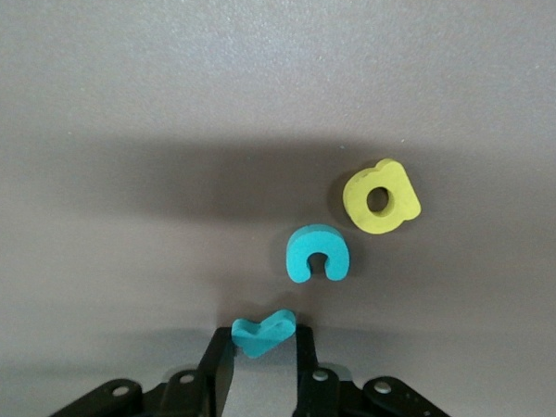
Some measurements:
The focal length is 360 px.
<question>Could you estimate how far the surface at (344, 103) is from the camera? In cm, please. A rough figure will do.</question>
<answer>Looks like 13 cm.</answer>
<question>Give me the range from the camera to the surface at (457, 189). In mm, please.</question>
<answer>The camera is 137 mm from the surface at (457, 189).</answer>
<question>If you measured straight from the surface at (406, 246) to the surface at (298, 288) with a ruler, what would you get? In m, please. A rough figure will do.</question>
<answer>Straight line: 0.05 m.</answer>
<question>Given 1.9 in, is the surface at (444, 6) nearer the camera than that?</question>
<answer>Nope</answer>
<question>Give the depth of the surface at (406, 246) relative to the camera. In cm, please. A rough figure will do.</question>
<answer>Maybe 14 cm.</answer>
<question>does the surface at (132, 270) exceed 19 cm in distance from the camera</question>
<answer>Nope</answer>
